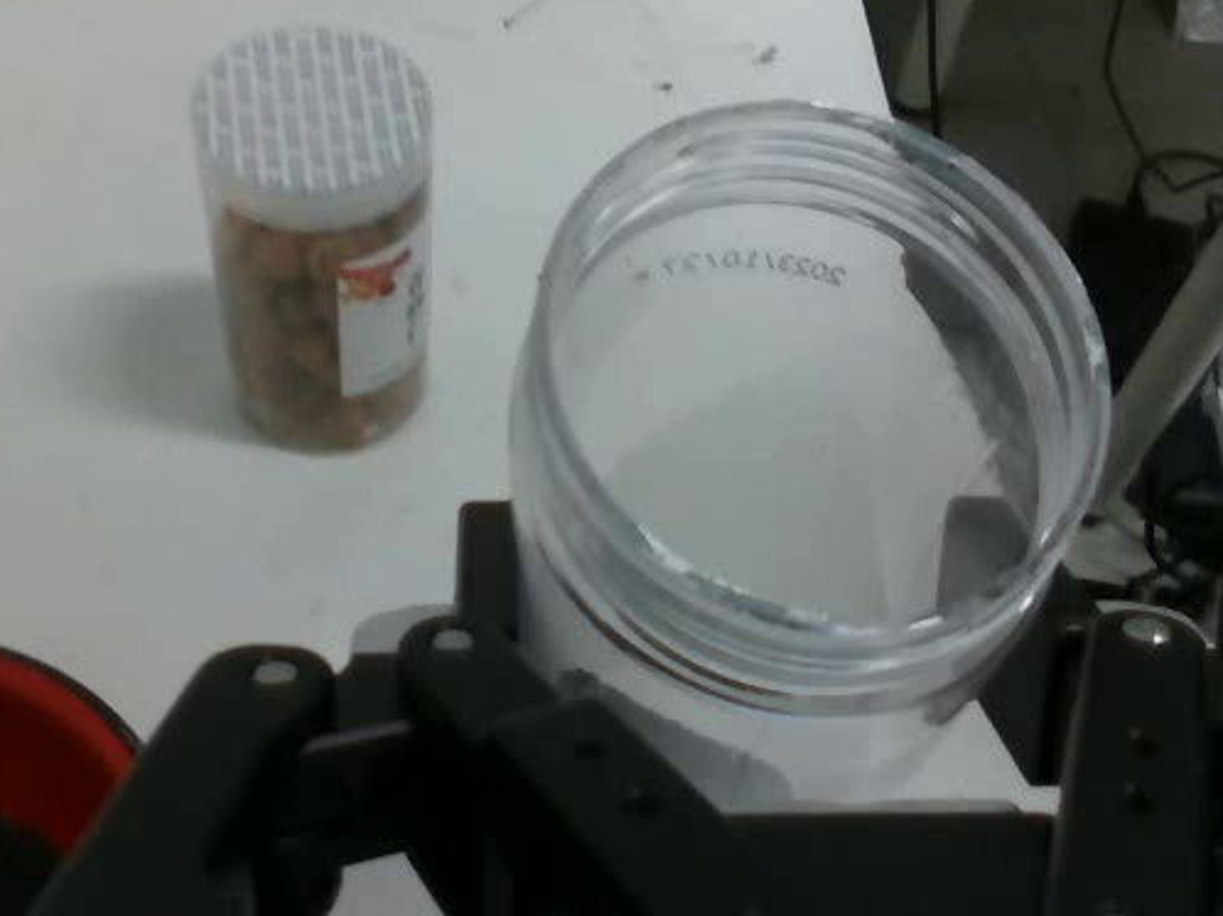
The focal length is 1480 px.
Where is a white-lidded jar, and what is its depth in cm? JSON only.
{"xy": [308, 116], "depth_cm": 38.5}
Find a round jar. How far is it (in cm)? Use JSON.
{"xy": [809, 394], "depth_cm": 19.0}
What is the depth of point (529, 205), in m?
0.533
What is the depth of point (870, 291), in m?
0.186
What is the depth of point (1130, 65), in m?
1.415
